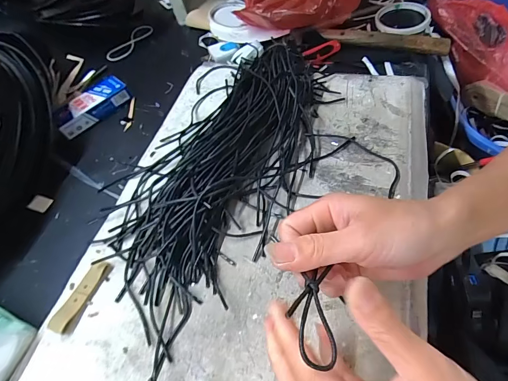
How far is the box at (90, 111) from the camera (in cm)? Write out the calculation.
Opposite edges: (58, 128), (125, 84)
True span ≈ 11.2 cm
Span in the image = √((125 - 58)² + (128 - 84)²) = 80 px
Focal length ≈ 330 px
Depth = focal length × true span / span in the image = 330 × 11.2 / 80 = 46.2 cm
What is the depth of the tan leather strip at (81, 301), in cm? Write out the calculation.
Opposite edges: (104, 260), (54, 333)
True span ≈ 7.5 cm
Span in the image = √((104 - 54)² + (333 - 260)²) = 88 px
Depth = focal length × true span / span in the image = 330 × 7.5 / 88 = 28.1 cm
